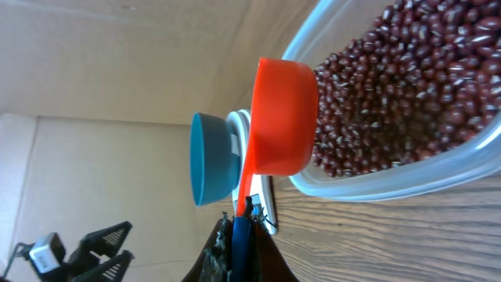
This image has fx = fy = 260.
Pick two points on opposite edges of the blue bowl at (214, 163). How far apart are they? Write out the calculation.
True size: about 13.9 cm
Opposite edges: (215, 117), (215, 201)
Apparent size = 201 - 117 = 84 px
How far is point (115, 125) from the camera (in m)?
1.10
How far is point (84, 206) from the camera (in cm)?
104.1
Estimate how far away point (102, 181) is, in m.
1.07
